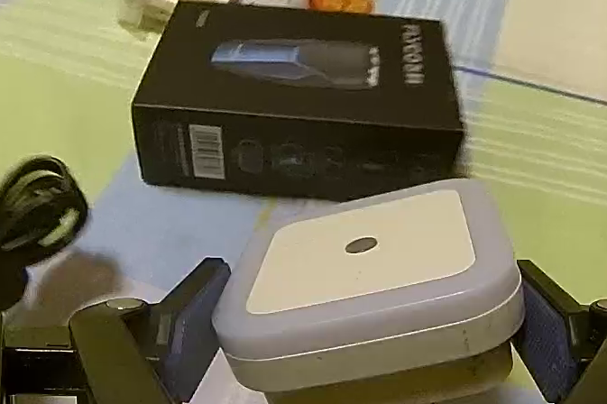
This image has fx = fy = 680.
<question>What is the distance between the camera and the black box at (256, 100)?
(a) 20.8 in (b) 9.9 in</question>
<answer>b</answer>
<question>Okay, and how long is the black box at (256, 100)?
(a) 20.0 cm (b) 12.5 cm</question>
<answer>b</answer>
